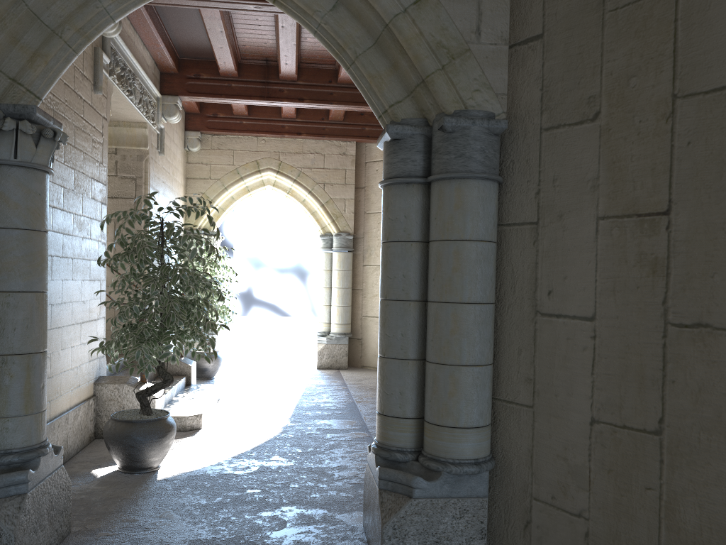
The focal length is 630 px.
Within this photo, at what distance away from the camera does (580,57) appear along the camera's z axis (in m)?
2.16

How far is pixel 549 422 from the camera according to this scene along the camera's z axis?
89.2 inches

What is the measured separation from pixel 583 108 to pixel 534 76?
27cm

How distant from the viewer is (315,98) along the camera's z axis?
6.41m

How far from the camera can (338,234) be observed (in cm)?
808

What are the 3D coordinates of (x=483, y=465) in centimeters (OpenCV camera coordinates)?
(45, 61, 235)

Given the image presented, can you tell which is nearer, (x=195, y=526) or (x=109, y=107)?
(x=195, y=526)

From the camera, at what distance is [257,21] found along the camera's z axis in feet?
17.6

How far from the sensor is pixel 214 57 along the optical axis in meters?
6.21

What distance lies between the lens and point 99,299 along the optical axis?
174 inches

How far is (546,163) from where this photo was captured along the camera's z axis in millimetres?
2278

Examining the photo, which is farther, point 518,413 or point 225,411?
point 225,411

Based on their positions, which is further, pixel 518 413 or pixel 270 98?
pixel 270 98

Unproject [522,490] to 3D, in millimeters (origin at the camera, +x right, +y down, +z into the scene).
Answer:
(599, 708, 2366)

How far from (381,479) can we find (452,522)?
12.2 inches

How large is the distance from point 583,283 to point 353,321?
20.7 ft

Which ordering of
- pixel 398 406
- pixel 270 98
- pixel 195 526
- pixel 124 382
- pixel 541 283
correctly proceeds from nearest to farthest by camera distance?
pixel 541 283
pixel 398 406
pixel 195 526
pixel 124 382
pixel 270 98

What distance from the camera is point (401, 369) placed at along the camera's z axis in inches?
97.6

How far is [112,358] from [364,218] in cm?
499

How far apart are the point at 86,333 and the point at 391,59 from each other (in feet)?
9.27

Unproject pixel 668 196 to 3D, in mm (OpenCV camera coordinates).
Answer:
(926, -320, 1906)

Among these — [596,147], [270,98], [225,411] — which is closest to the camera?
[596,147]

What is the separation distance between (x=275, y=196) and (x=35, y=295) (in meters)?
7.64
